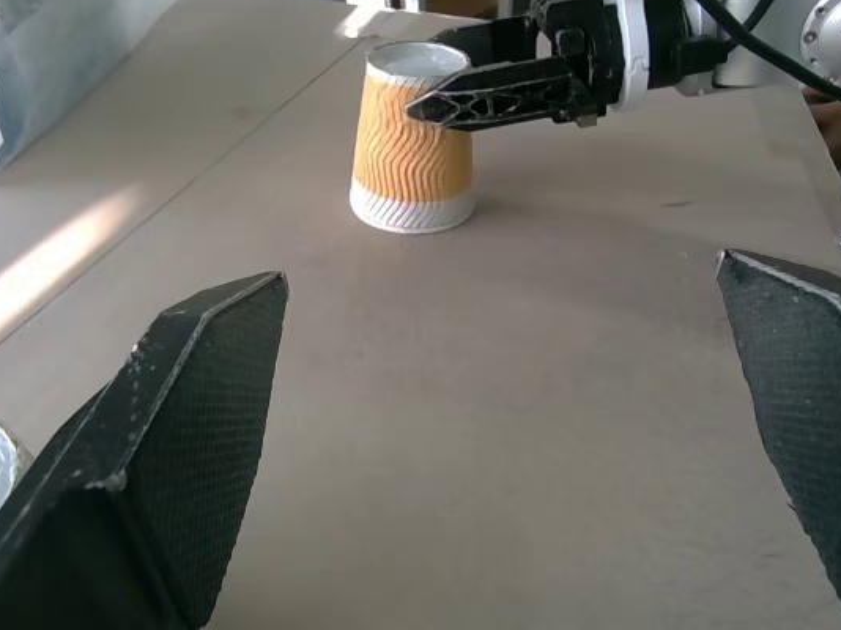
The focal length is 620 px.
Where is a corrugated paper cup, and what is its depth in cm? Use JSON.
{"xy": [411, 180], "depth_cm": 33.0}
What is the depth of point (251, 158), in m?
0.397
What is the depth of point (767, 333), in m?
0.088
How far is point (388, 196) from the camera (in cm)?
33.5
